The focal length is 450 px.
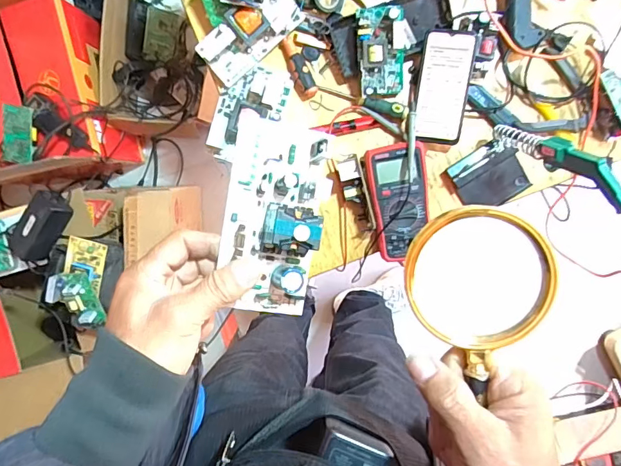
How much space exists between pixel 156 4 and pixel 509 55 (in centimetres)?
92.6

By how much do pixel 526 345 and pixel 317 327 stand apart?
65.5 centimetres

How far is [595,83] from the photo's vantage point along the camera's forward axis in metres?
0.663

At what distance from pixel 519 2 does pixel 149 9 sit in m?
0.912

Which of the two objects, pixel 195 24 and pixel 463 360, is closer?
pixel 463 360

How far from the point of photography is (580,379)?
1.277m

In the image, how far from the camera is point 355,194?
2.323 feet

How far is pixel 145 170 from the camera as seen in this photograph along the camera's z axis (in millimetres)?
1289

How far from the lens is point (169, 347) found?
28.1 cm

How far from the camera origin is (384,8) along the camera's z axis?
650 millimetres

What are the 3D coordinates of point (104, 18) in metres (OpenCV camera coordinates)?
(-0.489, -0.509, 1.068)

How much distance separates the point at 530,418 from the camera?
0.878 feet

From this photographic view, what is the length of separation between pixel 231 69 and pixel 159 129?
474 millimetres

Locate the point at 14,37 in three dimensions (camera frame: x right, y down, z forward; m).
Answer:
(-0.662, -0.437, 1.006)

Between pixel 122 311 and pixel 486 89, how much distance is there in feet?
2.092

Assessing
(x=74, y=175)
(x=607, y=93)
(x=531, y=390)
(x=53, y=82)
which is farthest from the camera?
(x=74, y=175)

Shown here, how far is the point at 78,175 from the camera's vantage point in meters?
1.272

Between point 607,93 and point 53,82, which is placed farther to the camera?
point 53,82

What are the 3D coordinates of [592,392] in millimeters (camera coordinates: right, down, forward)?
(800, 451, 1277)

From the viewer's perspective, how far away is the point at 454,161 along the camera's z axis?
2.363 feet

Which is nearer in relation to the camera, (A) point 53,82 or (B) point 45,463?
(B) point 45,463

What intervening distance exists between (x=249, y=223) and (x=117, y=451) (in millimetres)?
173

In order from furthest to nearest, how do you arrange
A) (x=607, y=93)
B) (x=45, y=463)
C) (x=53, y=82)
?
(x=53, y=82), (x=607, y=93), (x=45, y=463)
